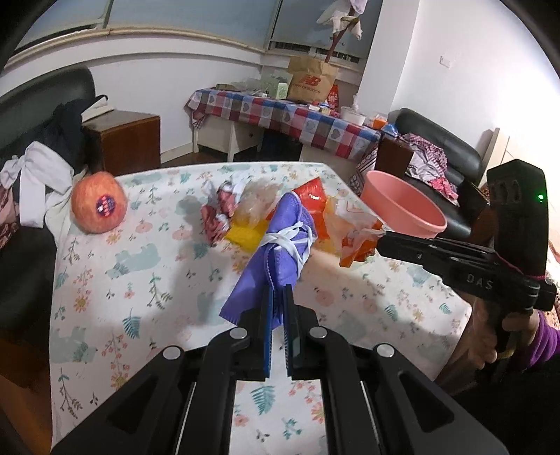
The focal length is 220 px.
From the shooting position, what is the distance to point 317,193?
27.3cm

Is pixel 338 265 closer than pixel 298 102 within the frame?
Yes

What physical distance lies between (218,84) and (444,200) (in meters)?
1.774

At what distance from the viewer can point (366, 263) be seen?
282mm

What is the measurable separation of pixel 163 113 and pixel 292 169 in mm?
1269

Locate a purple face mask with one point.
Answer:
[276,241]

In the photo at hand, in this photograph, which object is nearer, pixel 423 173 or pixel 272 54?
pixel 423 173

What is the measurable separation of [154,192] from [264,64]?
2067 mm

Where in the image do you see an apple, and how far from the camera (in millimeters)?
(98,202), 181 millimeters

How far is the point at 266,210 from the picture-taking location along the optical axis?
261 mm

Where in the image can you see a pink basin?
[406, 207]

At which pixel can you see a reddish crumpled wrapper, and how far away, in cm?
(215, 217), 23.2 cm

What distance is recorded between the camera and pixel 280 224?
15.0 cm

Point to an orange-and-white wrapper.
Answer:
[356,241]

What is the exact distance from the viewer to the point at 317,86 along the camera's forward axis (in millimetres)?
1223

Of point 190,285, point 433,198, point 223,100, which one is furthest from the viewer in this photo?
point 223,100

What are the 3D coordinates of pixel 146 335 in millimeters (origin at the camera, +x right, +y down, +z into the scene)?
(-116, 86, 149)

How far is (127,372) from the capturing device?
0.385 ft

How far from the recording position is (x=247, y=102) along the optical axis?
1149 mm

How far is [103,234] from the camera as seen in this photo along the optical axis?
21.3 cm

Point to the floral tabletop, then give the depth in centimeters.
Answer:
(147, 280), 19.1 centimeters

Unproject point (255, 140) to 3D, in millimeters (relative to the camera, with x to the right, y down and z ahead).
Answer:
(-191, -804, 1644)

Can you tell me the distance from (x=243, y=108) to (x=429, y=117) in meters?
1.433
